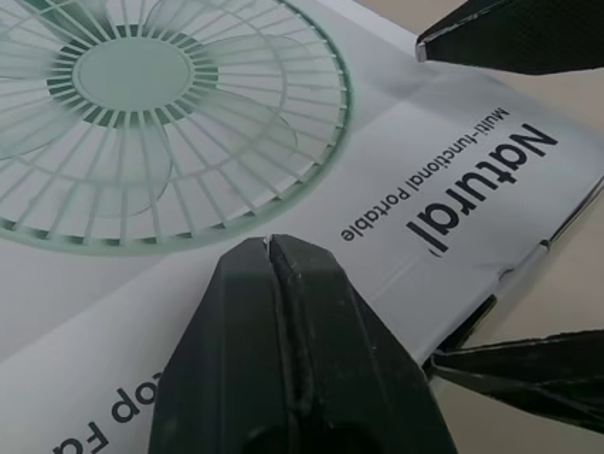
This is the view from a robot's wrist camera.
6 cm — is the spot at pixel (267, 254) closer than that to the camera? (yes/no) No
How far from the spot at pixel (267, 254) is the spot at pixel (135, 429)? 3.6 cm
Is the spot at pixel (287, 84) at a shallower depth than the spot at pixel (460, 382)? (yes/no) No
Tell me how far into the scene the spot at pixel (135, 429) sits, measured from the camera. 8.6 cm
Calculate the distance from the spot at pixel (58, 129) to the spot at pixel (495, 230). 9.7 cm
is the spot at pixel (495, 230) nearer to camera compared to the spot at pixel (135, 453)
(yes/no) No
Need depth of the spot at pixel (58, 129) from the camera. 12.1 cm
